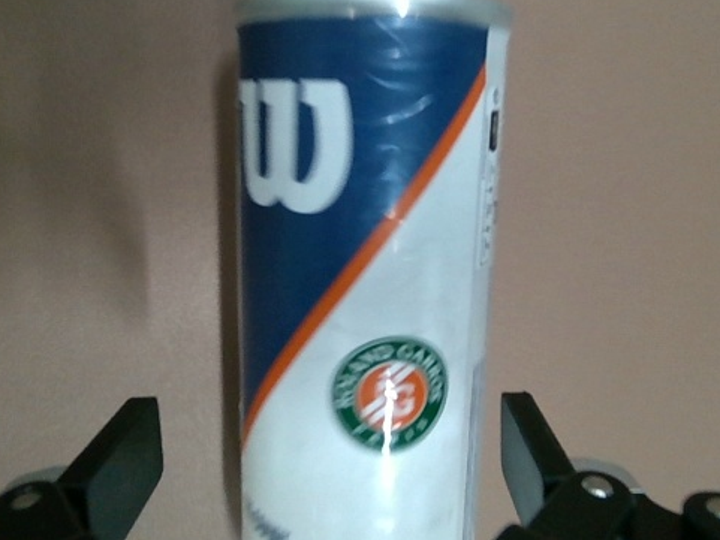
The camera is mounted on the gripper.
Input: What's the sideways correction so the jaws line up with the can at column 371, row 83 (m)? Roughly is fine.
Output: right 0.01 m
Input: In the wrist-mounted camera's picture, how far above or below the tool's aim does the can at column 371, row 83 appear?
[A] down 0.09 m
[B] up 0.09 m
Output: [B]
